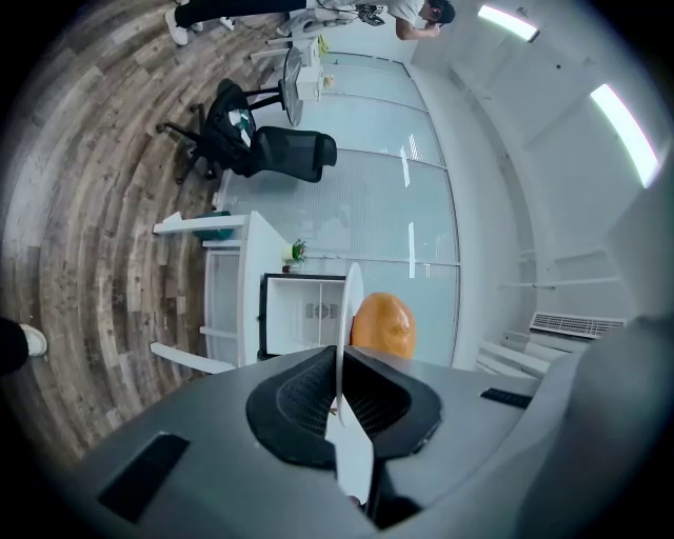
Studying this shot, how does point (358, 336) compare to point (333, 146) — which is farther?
point (333, 146)

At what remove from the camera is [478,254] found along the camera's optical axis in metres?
1.314

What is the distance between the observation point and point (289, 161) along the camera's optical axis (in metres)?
0.963

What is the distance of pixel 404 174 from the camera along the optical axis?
1.327m

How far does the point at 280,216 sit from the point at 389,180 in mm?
1017

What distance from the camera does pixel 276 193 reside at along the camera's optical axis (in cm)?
124.5

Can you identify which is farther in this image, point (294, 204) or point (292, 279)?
point (294, 204)

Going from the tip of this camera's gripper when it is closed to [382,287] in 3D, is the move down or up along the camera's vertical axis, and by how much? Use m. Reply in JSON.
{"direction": "down", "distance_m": 0.101}

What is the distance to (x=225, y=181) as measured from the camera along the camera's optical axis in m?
1.219

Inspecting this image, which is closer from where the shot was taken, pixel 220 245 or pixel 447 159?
pixel 220 245

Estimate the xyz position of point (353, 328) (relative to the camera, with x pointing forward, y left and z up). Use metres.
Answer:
(0.128, -0.013, -0.051)

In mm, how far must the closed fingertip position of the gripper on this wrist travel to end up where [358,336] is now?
19

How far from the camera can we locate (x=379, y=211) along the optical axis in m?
1.287

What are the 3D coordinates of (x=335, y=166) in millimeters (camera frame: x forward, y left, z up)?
(1289, 25, 923)

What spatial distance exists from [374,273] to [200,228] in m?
1.189

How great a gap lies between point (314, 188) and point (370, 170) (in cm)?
54.7

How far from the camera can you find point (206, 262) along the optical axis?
1.143 metres

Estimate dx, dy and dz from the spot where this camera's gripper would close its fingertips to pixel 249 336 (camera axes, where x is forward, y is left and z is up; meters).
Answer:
(0.505, 0.400, -0.244)

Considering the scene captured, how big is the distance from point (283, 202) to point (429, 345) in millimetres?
1801

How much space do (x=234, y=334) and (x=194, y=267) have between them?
62.2 centimetres

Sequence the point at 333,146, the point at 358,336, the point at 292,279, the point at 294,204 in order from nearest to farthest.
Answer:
the point at 358,336, the point at 292,279, the point at 333,146, the point at 294,204

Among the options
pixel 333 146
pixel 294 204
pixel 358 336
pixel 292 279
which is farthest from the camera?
pixel 294 204

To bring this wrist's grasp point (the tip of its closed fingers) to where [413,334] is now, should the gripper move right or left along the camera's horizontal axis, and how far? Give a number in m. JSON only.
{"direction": "right", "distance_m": 0.058}

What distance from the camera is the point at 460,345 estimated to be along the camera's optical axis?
124.7 centimetres

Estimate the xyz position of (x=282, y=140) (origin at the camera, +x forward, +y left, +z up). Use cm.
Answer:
(92.9, 40.1, 93.0)

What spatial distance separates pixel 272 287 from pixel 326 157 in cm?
96.5

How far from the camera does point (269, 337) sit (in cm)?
69.4
